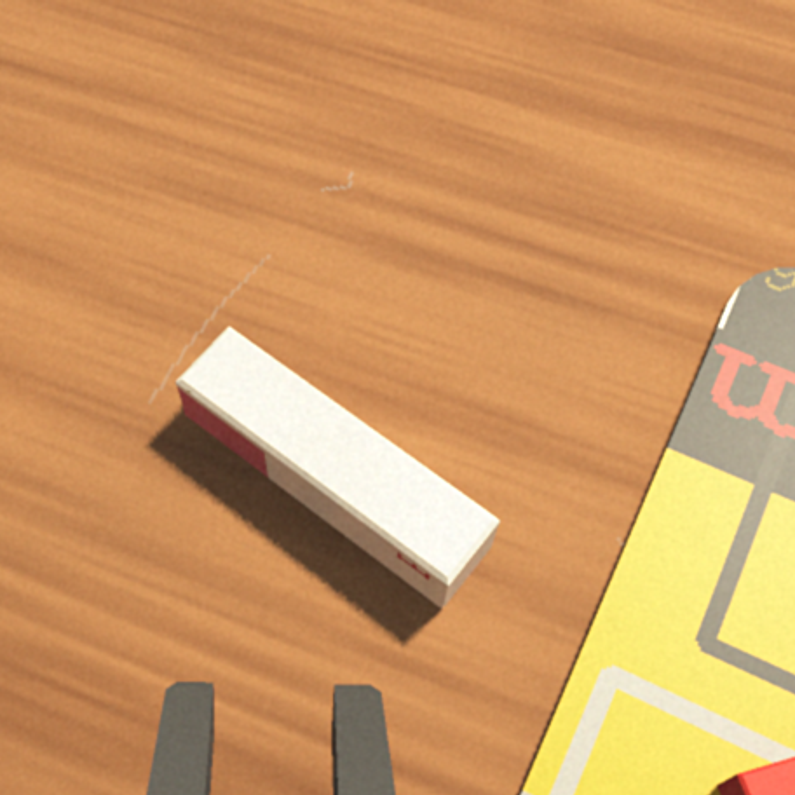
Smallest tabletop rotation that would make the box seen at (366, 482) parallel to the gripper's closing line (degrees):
39
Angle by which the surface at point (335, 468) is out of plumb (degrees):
90
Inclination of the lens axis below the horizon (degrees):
63
